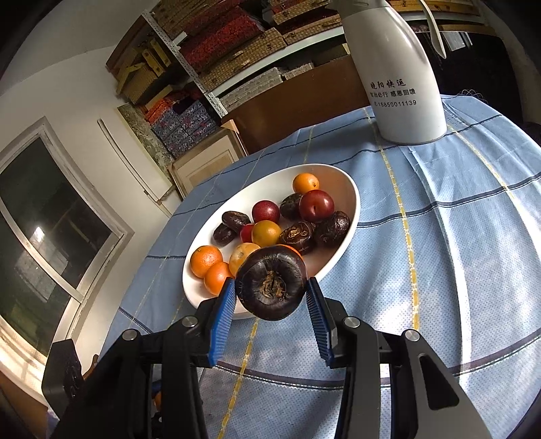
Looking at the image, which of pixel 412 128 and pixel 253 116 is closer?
pixel 412 128

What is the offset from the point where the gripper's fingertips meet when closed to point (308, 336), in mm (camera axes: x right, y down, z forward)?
(31, 57, 35)

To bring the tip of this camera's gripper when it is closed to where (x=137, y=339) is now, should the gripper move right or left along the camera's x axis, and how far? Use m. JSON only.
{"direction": "left", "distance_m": 0.055}

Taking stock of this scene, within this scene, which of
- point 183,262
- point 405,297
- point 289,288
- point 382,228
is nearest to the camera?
point 289,288

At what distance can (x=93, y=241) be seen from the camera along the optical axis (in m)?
1.022

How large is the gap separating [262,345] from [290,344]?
0.031 m

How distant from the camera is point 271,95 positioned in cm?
97.0

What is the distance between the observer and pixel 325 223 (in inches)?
7.75

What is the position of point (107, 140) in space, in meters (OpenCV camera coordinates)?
(-1.157, -0.631, 1.021)

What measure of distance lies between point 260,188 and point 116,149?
1.391m

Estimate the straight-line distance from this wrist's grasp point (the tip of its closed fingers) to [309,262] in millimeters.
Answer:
91

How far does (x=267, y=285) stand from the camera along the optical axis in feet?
0.386

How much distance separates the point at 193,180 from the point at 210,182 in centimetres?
84.5

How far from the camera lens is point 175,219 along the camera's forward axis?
1.907 feet

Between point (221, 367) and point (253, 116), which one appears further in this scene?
point (253, 116)

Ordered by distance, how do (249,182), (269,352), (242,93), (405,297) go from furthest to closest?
1. (242,93)
2. (249,182)
3. (269,352)
4. (405,297)

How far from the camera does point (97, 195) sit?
3.250 feet

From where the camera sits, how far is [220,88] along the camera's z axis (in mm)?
990

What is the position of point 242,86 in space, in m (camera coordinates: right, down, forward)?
(-0.172, -0.840, 0.996)

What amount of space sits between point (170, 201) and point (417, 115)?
1.596 meters

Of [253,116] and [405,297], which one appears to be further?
[253,116]

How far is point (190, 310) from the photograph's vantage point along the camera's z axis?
27.2 cm

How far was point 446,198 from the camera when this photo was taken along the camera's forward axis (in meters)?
0.173

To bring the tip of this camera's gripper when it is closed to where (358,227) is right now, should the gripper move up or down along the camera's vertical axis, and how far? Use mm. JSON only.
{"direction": "up", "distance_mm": 40}

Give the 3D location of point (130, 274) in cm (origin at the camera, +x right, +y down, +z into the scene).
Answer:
(-90.9, 28.3, 109.1)

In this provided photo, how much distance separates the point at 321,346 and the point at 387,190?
8.95 inches

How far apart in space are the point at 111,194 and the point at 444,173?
156.3 centimetres
